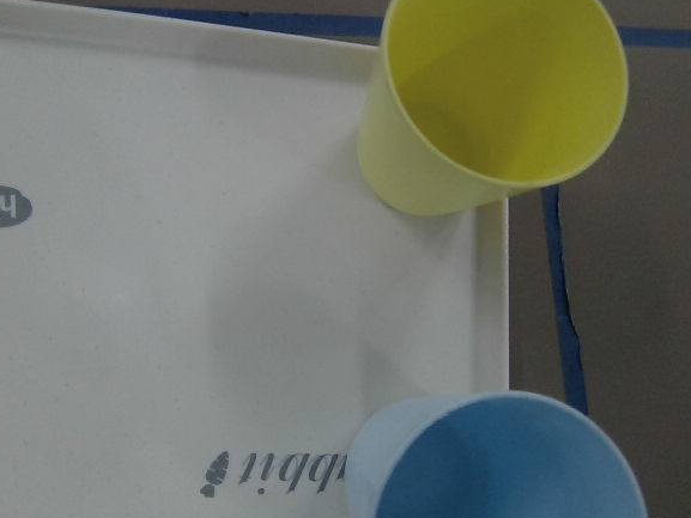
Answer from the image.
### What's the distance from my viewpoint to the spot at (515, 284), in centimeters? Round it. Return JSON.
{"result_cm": 25}

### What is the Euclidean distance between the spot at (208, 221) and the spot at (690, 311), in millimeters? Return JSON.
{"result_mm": 221}

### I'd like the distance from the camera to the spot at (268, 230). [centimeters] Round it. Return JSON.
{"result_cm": 23}

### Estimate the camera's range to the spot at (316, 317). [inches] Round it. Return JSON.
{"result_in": 9}

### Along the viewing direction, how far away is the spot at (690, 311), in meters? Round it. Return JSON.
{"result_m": 0.26}

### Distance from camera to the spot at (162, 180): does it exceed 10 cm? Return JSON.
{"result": true}

